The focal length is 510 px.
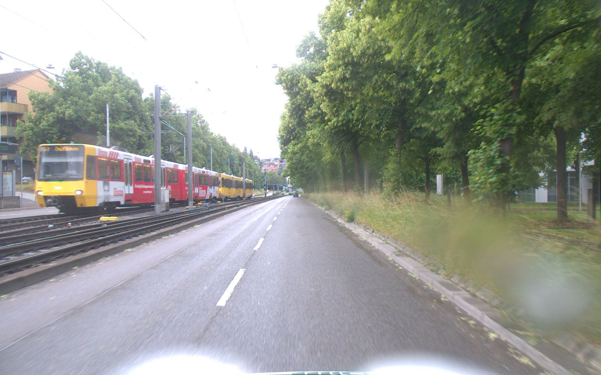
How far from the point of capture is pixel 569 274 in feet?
16.4

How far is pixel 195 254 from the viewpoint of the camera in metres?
11.5

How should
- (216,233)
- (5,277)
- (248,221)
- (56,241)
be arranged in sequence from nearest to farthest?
(5,277), (56,241), (216,233), (248,221)

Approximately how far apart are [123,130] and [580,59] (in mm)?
59334

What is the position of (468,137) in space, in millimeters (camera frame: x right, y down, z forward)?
(7413, -2043, 23005)

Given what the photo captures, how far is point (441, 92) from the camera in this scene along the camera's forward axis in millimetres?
18502

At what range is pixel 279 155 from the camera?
79951 mm

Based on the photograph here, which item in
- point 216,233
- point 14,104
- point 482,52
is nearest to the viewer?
point 482,52

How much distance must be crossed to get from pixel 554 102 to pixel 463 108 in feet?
16.0

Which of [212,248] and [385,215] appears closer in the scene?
[212,248]

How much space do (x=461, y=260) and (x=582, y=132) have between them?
55.9 feet

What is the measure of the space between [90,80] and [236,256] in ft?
217

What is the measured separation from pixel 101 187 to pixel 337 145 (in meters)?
13.4

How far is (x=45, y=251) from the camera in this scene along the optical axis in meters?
12.0

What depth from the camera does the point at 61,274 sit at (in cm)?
865

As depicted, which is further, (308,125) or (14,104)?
(14,104)

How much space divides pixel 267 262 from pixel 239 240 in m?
4.39

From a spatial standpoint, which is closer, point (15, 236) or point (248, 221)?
point (15, 236)

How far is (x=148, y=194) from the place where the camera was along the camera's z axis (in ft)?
112

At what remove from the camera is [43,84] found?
66647 millimetres

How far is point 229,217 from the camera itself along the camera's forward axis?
26559 mm

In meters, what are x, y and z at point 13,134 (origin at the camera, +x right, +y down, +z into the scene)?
(-35.51, -5.82, 61.58)

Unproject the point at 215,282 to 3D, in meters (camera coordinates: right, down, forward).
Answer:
(-1.45, 1.50, 8.16)
